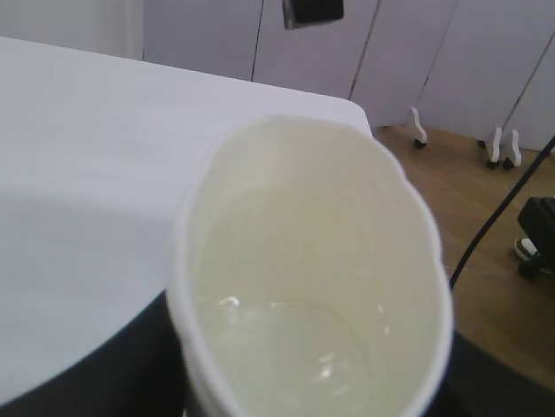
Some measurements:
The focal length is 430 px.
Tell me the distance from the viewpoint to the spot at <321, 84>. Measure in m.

Somewhere near 1.59m.

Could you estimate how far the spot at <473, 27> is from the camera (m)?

1.63m.

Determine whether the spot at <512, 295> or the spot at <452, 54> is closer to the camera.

It looks like the spot at <512, 295> is nearer.

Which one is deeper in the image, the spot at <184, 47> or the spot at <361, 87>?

The spot at <361, 87> is further.

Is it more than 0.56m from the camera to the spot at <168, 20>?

yep

